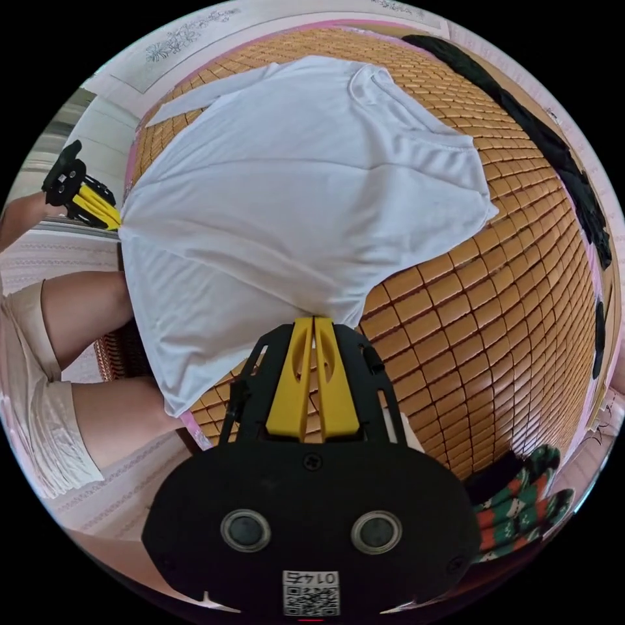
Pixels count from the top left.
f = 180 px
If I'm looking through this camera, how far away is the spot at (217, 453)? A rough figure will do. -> 4 cm.
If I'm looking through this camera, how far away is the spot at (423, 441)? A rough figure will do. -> 17 cm.
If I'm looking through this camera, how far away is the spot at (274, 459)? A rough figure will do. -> 4 cm.
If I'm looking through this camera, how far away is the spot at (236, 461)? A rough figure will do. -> 4 cm.
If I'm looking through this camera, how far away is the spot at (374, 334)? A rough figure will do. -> 17 cm.
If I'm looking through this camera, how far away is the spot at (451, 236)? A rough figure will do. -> 14 cm.
